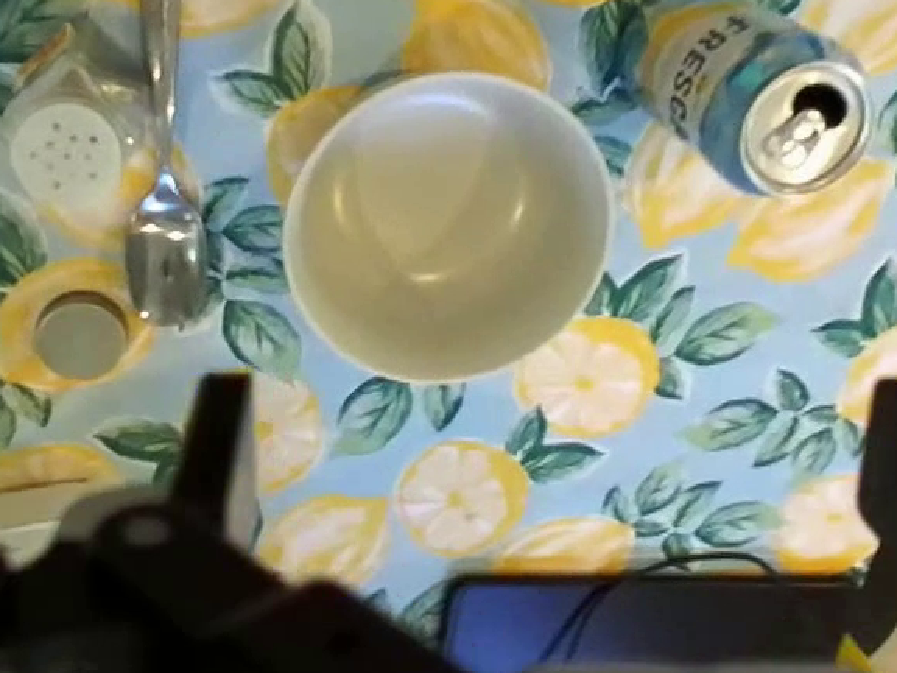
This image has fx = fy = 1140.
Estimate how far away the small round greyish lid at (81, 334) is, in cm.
55.8
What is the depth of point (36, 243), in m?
0.532
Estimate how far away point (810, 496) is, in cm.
67.1
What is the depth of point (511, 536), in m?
0.650
